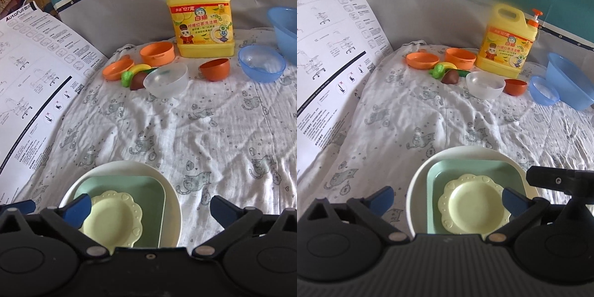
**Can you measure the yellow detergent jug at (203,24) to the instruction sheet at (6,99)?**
54.7 centimetres

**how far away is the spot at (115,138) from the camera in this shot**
33.7 centimetres

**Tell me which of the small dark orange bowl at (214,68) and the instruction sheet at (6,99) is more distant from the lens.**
the instruction sheet

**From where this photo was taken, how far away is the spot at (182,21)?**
36.0 centimetres

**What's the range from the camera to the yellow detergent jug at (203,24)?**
34.8 centimetres

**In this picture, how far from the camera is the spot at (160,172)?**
24.0 centimetres

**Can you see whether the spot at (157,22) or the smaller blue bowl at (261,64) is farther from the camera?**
the spot at (157,22)

